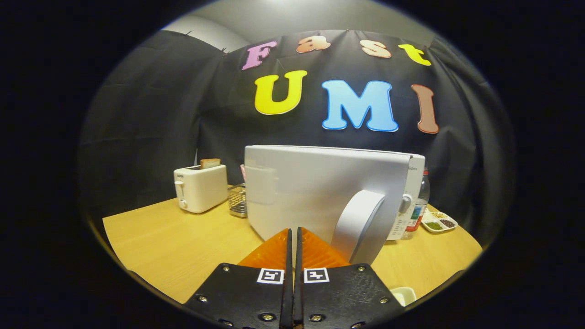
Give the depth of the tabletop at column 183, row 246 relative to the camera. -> Close to 22 cm.
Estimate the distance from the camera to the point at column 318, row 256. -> The camera is 9 cm from the point at column 318, row 256.
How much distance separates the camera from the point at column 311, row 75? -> Approximately 61 cm.
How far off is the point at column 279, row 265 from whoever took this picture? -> Its depth is about 8 cm.
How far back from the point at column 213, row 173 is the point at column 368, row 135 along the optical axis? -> The point at column 368, row 135 sits 8 cm further back.
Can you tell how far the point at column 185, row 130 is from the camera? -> 74 cm from the camera.
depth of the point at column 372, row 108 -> About 54 cm.
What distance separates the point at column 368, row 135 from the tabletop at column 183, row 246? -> Best guess: 75 cm.
